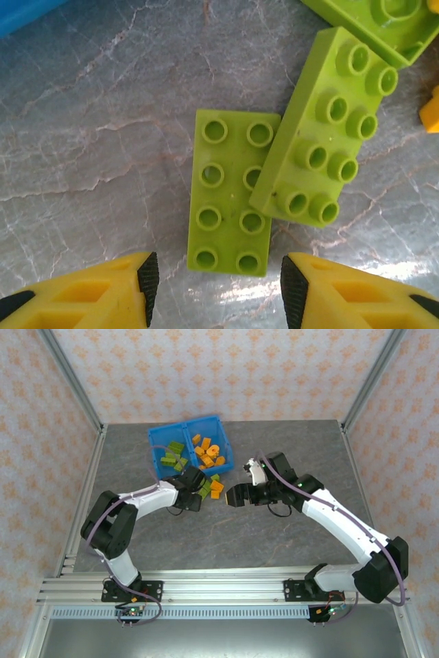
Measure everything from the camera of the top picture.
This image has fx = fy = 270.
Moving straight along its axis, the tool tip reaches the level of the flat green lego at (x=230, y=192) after 1.8 centimeters.
